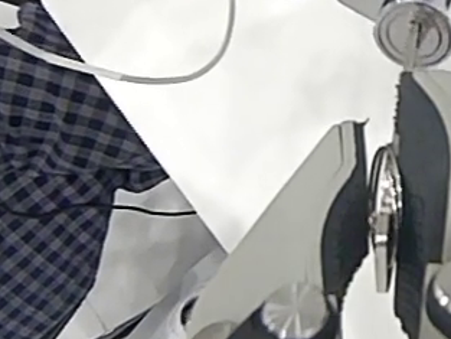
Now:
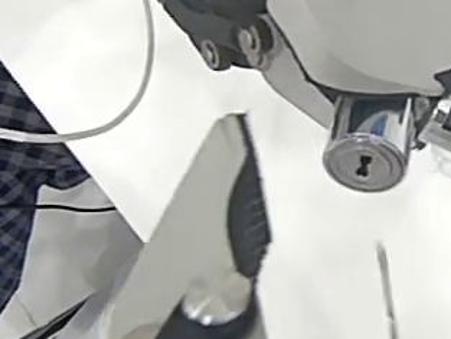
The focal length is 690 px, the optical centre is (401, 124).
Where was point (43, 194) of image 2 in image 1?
[120, 196]
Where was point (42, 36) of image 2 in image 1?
[125, 31]
